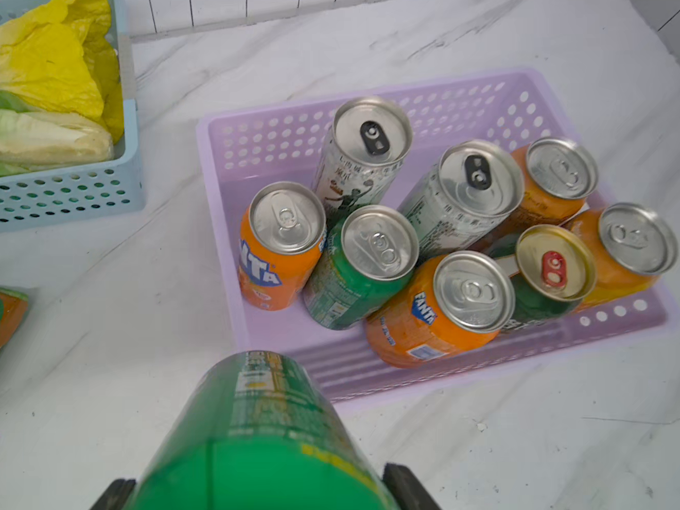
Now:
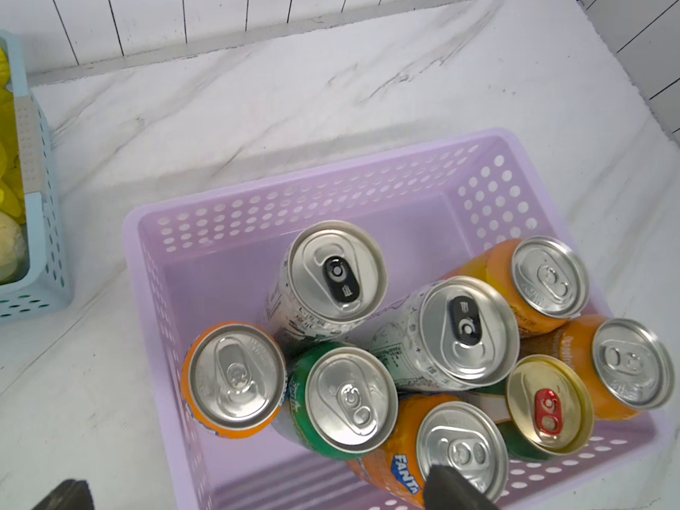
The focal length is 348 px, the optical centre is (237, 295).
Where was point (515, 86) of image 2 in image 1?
[547, 52]
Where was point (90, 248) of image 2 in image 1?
[161, 168]
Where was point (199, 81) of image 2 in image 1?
[257, 43]
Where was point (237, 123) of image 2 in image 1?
[288, 76]
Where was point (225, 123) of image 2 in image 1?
[277, 76]
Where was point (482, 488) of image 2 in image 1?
[492, 319]
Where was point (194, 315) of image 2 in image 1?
hidden
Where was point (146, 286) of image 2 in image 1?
[213, 170]
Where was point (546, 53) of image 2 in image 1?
[579, 25]
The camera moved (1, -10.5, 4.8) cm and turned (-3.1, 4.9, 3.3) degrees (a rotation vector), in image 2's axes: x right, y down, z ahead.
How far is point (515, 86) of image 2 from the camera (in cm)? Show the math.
In image 1: (547, 52)
Lens distortion: small, but non-square pixels can throw off triangulation
Depth ≈ 41.3 cm
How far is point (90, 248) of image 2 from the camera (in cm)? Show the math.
In image 1: (161, 168)
Lens distortion: small, but non-square pixels can throw off triangulation
Depth ≈ 31.6 cm
